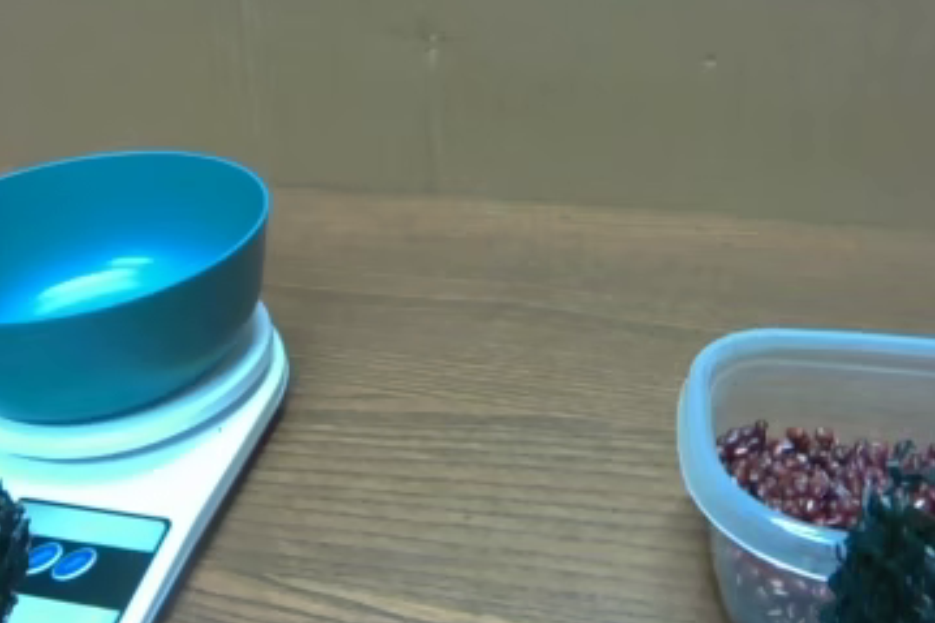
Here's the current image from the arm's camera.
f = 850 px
### Are your fingers closer to the blue bowl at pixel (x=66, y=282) or the white scale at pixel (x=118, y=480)?
the white scale

